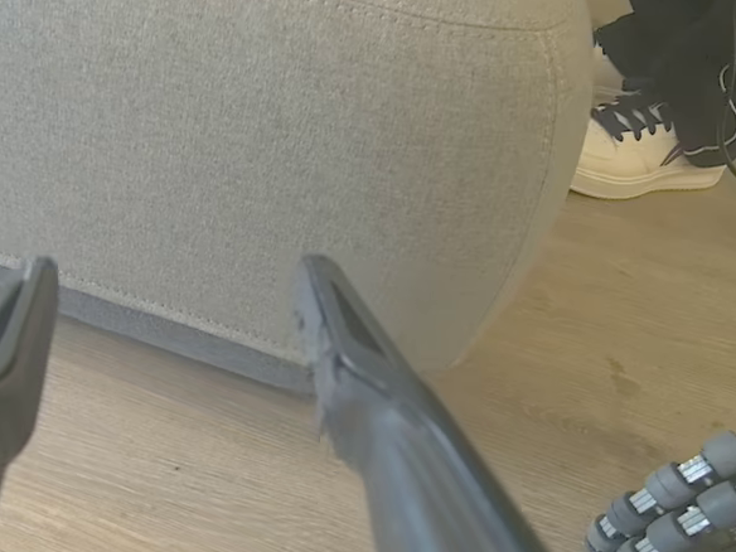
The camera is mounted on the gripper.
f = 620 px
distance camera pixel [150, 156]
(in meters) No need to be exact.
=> 0.31 m
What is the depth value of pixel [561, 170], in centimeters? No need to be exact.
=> 35 cm
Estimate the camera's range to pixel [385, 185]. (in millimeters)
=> 310 mm
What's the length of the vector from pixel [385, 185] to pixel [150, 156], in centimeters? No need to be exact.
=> 12 cm
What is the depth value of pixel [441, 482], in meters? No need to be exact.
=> 0.07 m
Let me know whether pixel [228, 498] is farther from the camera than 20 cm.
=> yes
